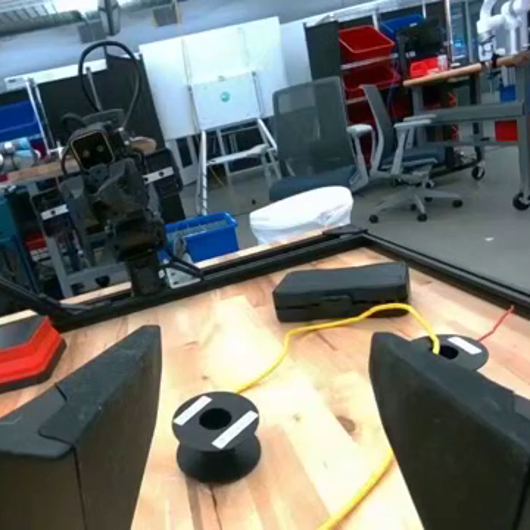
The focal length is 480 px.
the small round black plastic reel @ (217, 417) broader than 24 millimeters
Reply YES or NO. YES.
